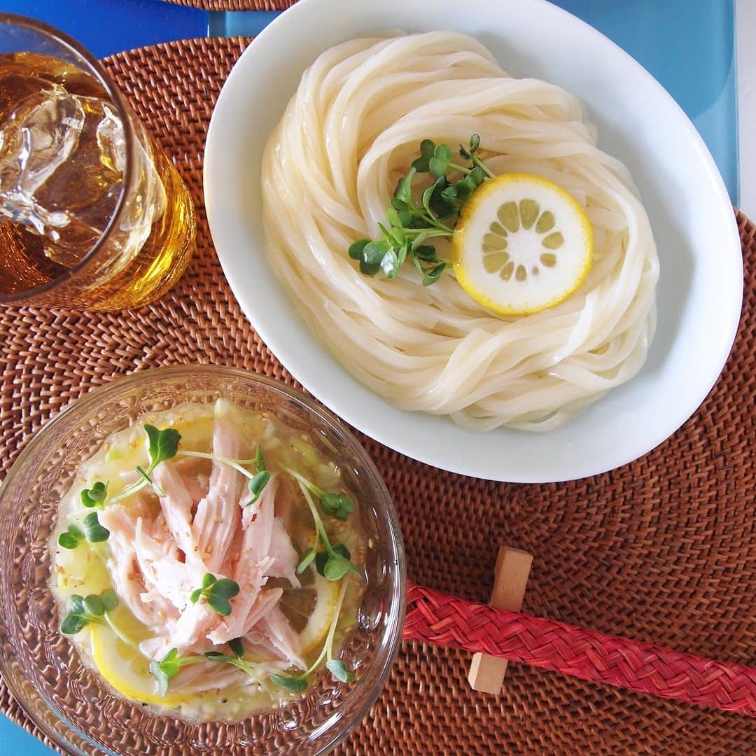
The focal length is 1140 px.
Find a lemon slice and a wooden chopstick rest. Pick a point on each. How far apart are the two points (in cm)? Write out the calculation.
Lemon slice: pixel (521, 244), depth ≈ 43.7 cm
Wooden chopstick rest: pixel (502, 600), depth ≈ 45.7 cm
Gap in the image plane ≈ 14.1 cm
Depth gap = 45.7 - 43.7 = 2.0 cm
Straight-line distance = √(gap in the image plane² + depth gap²) = √(14.1² + 2.0²) = 14.2 cm
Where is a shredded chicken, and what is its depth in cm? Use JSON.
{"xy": [199, 550], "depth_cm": 38.4}
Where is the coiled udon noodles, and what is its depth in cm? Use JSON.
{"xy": [441, 319], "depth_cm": 45.0}
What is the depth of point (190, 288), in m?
0.467
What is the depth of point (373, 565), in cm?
41.6
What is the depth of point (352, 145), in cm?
44.5
